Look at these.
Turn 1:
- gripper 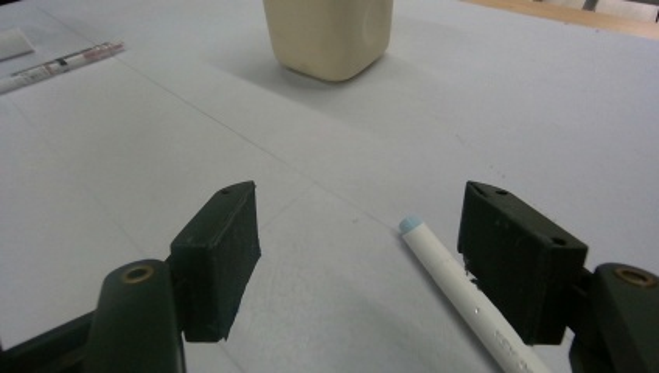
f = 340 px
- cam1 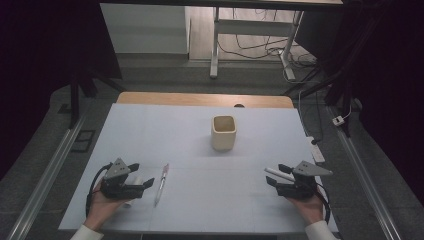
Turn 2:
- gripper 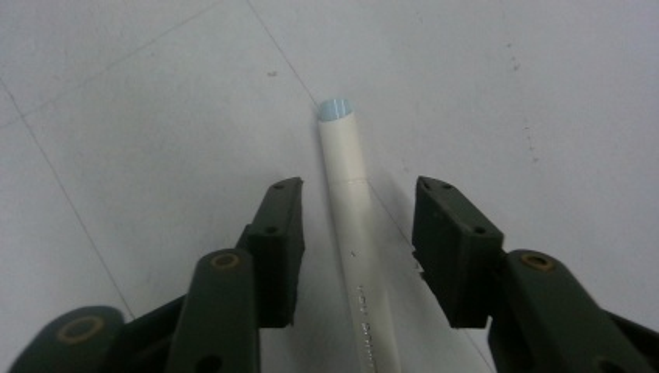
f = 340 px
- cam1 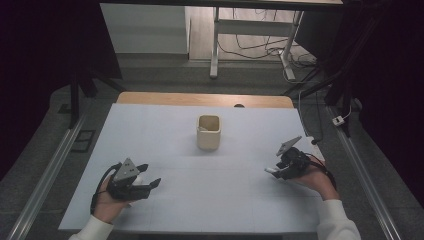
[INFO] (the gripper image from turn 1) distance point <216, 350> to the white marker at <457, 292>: 10.3 cm
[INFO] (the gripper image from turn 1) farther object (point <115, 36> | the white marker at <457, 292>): point <115, 36>
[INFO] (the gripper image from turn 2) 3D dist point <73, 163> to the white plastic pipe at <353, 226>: 10.3 cm
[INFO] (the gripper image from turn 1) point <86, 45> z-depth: 34.9 cm
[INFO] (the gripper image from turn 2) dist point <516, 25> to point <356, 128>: 7.3 cm
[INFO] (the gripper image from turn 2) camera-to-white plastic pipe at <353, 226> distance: 11.4 cm
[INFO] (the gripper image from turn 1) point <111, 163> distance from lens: 22.0 cm
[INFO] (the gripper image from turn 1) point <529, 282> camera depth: 7.3 cm
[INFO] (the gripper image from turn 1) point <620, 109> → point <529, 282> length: 22.8 cm
